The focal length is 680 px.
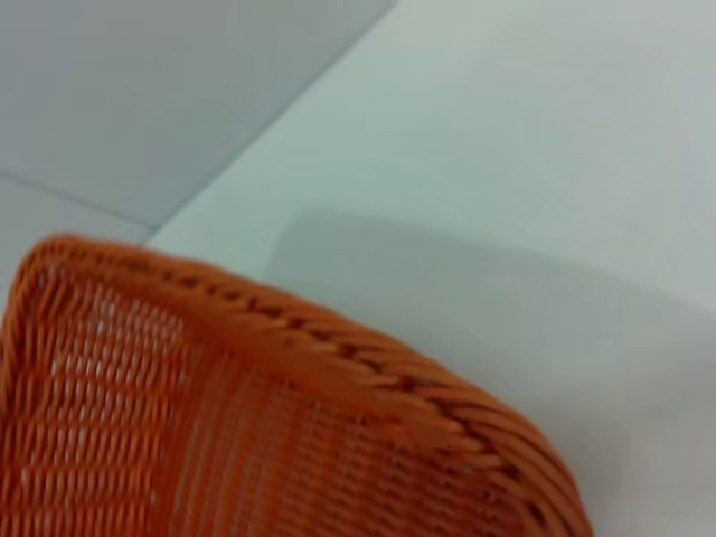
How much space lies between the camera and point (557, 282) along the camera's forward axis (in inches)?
12.24

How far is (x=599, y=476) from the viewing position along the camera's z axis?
0.898 feet

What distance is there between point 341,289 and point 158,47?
0.20 metres

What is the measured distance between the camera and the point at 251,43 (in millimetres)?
456

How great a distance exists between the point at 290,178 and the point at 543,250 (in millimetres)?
228

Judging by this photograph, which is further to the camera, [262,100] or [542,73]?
[262,100]

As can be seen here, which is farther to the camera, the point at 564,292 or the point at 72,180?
the point at 72,180

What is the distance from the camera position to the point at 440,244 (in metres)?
0.37

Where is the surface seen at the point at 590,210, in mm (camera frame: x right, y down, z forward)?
(102, -27, 310)

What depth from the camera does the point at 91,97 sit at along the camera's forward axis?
464mm

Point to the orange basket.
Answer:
(281, 437)

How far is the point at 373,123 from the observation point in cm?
44.0

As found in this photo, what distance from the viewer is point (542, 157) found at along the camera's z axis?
1.104ft

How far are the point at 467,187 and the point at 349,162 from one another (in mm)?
107

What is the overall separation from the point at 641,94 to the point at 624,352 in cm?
11.7

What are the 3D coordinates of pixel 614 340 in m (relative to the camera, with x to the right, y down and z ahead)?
(0.104, 0.030, 0.285)

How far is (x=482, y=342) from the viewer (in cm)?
33.0
